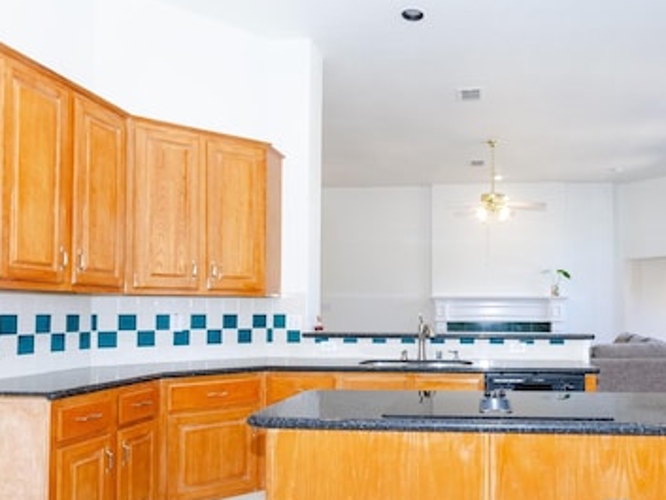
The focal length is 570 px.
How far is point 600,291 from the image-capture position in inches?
329

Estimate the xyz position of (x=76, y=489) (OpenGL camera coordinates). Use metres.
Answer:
(-1.15, -1.11, -2.78)

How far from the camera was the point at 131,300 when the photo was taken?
4072 millimetres

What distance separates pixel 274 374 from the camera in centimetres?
380

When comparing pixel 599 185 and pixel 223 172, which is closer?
pixel 223 172

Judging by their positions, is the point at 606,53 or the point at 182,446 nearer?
the point at 182,446

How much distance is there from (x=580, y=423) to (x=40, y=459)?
2275 mm

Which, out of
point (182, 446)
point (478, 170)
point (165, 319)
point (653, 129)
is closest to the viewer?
point (182, 446)

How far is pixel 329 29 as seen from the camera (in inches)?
172

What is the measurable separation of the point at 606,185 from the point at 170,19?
22.6 ft

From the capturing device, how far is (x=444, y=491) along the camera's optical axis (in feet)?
5.61

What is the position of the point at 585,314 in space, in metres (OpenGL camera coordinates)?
(3.95, -0.99, -8.37)

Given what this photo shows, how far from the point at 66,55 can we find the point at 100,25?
15.8 inches

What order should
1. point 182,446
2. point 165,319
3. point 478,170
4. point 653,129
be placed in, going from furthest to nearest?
point 478,170
point 653,129
point 165,319
point 182,446

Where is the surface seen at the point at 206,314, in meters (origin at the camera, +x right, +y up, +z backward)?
(-0.87, -0.47, -4.27)

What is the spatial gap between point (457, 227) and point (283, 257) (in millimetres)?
5062

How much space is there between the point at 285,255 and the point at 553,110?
321 cm

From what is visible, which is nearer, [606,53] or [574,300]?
[606,53]

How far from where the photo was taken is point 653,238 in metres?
7.98

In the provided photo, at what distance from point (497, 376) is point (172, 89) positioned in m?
2.91

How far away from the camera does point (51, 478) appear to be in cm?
266

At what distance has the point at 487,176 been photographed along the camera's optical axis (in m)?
8.53

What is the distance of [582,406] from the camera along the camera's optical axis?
1.90m
